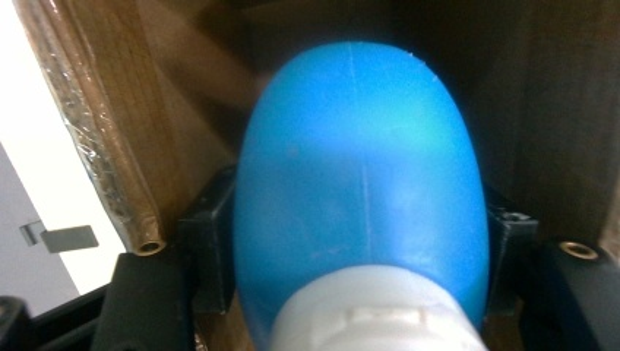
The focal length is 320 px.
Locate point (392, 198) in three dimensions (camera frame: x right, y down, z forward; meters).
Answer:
(0.017, 0.005, 0.066)

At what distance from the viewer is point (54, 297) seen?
325 mm

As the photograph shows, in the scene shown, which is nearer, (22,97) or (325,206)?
(325,206)

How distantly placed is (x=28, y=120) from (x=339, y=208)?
0.29 metres

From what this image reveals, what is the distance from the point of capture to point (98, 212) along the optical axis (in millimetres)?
271

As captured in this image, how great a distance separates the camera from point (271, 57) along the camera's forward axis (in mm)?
208

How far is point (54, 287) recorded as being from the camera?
32.0cm

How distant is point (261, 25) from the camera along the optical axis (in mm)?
202

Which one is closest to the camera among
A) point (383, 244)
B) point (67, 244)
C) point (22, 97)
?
point (383, 244)

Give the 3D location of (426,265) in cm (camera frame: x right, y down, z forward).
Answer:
(2.4, 1.8, 6.5)

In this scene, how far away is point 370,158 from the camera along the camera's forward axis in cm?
6.7

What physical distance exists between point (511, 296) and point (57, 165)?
0.31 metres

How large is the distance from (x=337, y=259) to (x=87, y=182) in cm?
27.3

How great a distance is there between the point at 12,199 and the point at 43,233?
4.8 cm

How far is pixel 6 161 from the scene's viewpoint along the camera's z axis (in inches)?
10.36

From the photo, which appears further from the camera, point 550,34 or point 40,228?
point 40,228

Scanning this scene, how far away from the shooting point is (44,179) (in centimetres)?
26.0
